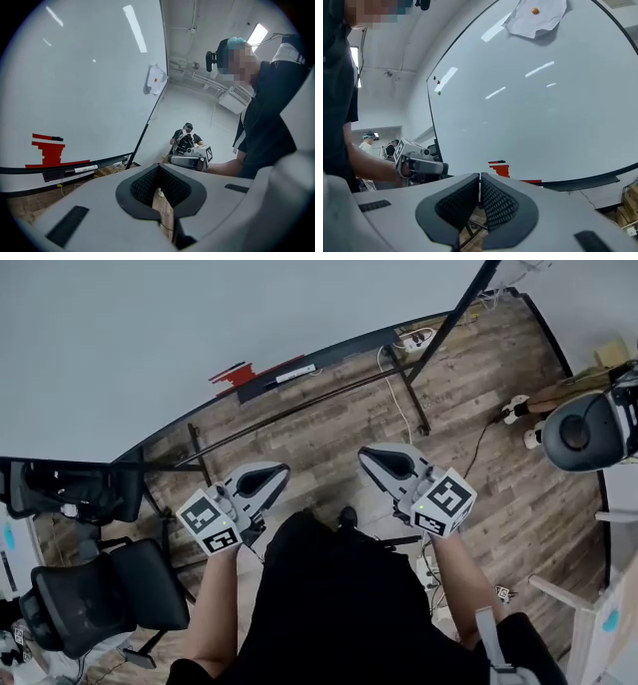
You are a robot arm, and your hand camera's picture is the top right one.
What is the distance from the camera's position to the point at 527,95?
321 mm

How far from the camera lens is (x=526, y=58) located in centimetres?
29.5

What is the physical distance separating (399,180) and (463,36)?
2.434 feet

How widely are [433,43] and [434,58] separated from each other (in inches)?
21.95

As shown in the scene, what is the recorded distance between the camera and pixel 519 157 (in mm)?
371

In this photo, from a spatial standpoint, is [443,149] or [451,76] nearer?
[451,76]

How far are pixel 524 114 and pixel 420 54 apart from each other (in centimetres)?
282.2

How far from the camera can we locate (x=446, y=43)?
1405 mm

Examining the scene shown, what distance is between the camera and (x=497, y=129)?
16.48 inches

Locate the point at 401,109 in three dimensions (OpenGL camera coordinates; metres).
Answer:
(-3.152, 0.623, -3.422)

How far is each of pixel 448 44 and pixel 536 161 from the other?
197.3 centimetres

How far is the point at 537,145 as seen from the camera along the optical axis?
0.322m

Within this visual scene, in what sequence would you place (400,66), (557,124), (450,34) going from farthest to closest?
(400,66)
(450,34)
(557,124)

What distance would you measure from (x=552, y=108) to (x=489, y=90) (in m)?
0.260

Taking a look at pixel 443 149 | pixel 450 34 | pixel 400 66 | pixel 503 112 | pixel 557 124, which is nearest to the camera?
pixel 557 124

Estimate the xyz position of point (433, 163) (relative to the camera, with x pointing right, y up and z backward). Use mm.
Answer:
(-103, -84, -204)

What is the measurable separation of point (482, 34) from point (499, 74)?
0.836 feet

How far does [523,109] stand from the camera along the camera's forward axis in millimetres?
336

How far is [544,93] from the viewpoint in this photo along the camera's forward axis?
0.927 ft

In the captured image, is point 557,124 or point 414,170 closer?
point 414,170

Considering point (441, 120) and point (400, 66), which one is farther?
point (400, 66)

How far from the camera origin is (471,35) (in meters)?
0.434

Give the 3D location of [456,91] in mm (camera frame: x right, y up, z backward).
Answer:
(-143, 203, -564)
